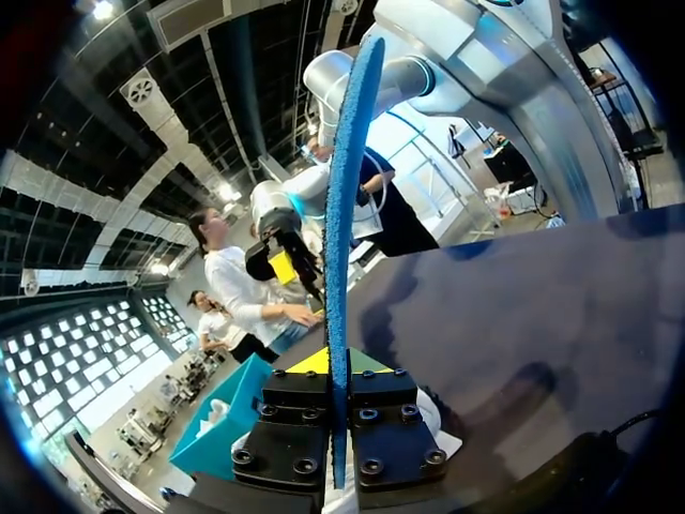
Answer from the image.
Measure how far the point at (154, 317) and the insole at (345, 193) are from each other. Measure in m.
My estimate is 9.35 m.

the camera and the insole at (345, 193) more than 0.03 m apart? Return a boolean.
True

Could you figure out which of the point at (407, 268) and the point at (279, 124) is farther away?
That's the point at (279, 124).

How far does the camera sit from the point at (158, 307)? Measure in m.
Somewhere near 6.34 m.

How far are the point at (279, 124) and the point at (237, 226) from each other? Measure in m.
Roughly 3.68 m.

